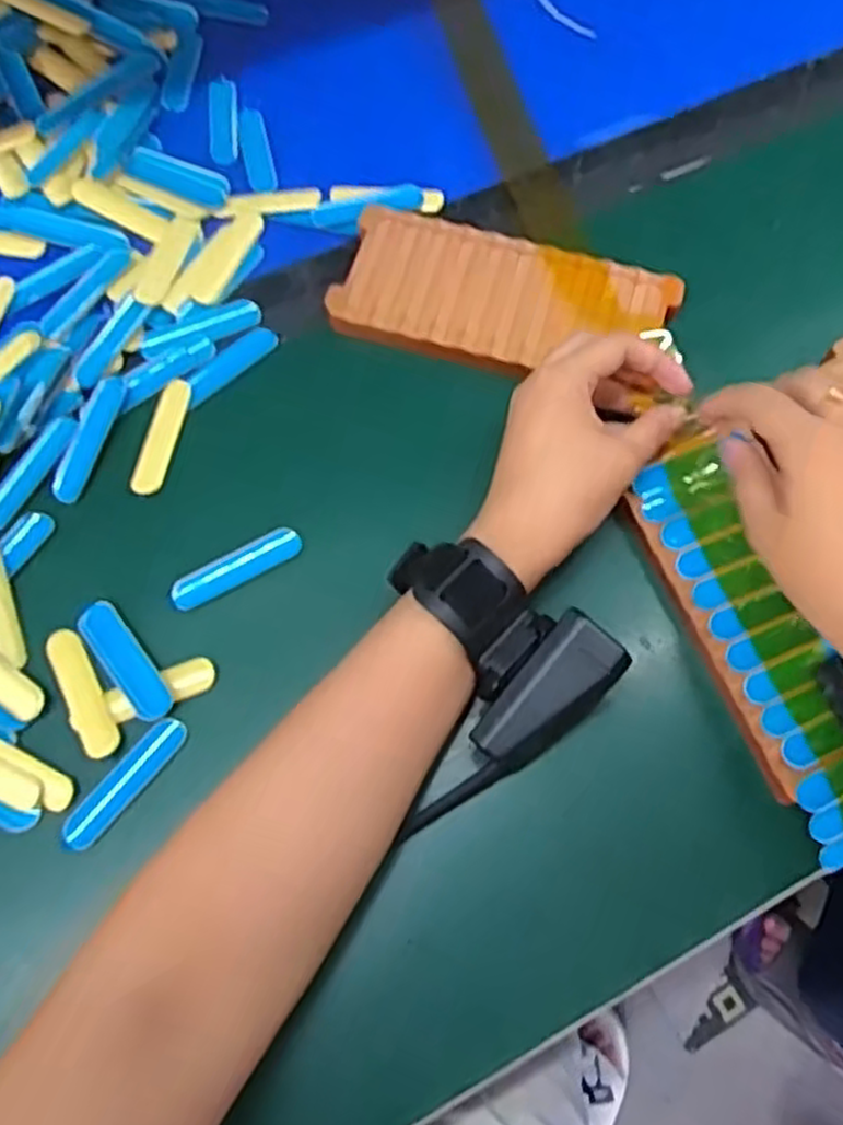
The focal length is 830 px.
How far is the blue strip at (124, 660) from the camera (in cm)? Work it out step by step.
Endpoints: (88, 607), (163, 717)
True size ≈ 5.9 cm
Apparent size = √((163 - 88)² + (717 - 607)²) = 133 px
Depth = focal length × true size / apparent size = 830 × 5.9 / 133 = 36.8 cm
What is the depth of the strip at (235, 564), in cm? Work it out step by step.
Endpoints: (170, 602), (300, 536)
True size ≈ 6.8 cm
Apparent size = √((300 - 170)² + (602 - 536)²) = 146 px
Depth = focal length × true size / apparent size = 830 × 6.8 / 146 = 38.7 cm
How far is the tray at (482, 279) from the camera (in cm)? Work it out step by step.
Endpoints: (356, 254), (665, 326)
True size ≈ 16.8 cm
Apparent size = √((665 - 356)² + (326 - 254)²) = 317 px
Depth = focal length × true size / apparent size = 830 × 16.8 / 317 = 44.0 cm
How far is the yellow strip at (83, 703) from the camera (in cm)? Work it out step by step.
Endpoints: (55, 631), (108, 757)
True size ≈ 6.0 cm
Apparent size = √((108 - 55)² + (757 - 631)²) = 137 px
Depth = focal length × true size / apparent size = 830 × 6.0 / 137 = 36.4 cm
